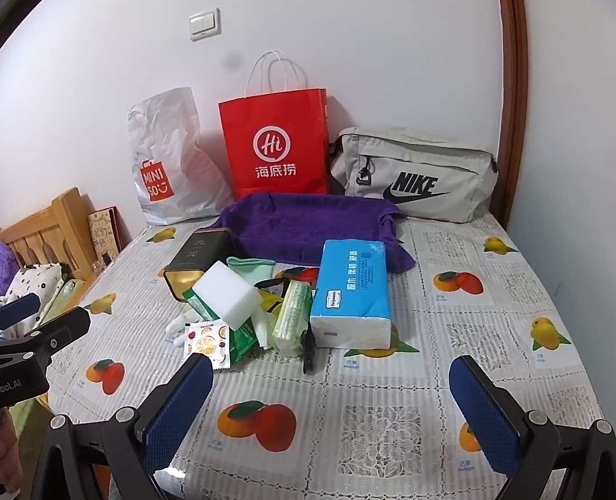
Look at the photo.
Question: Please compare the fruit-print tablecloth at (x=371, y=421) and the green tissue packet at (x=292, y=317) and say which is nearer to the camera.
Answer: The fruit-print tablecloth

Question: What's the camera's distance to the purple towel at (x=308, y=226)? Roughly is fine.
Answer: Approx. 563 millimetres

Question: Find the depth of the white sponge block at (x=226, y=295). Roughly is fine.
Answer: Approx. 294 millimetres

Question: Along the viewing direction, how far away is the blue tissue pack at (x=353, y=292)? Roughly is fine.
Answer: Approx. 308 millimetres

